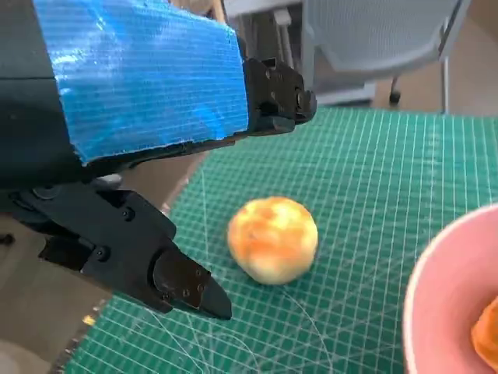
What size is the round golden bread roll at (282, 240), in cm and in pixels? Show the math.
Real size ≈ 7.5 cm
Edge pixels: (228, 240), (317, 240)
Size in the image = 317 - 228 = 89 px
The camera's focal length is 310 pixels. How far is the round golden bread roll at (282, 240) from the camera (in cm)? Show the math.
Depth = focal length * real size / size in the image = 310 * 7.5 / 89 = 26.1 cm
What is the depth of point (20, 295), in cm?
115.2
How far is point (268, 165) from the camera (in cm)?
36.3
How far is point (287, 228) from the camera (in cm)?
24.7
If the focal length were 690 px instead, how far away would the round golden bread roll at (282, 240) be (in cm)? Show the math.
Depth = focal length * real size / size in the image = 690 * 7.5 / 89 = 58.1 cm
